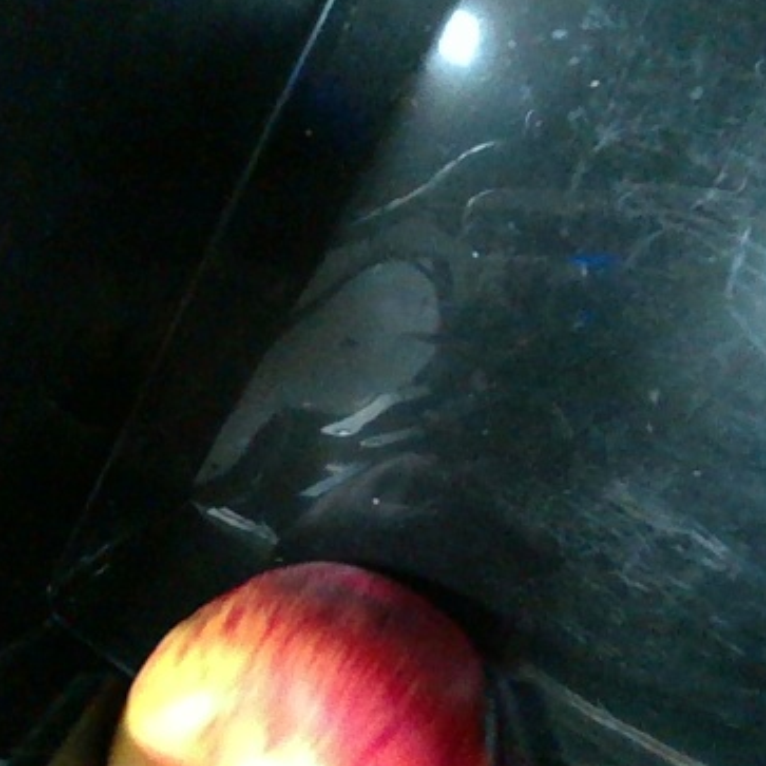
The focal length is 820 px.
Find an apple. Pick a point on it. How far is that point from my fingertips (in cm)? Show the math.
Where the fingertips would meet: pixel (305, 744), depth ≈ 16.4 cm
Apple: pixel (300, 762), depth ≈ 13.1 cm
Forward = object depth − fingertip depth = 13.1 − 16.4 = -3.3 cm
Right of the fingertips ≈ 0.1 cm
Down from the fingertips ≈ -0.9 cm
Straight-line distance = √(forward² + right² + down²) = √((-3.3)² + 0.1² + (-0.9)²) = 3.4 cm
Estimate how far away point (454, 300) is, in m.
0.166
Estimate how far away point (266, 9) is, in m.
0.144
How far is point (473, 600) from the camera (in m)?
0.180
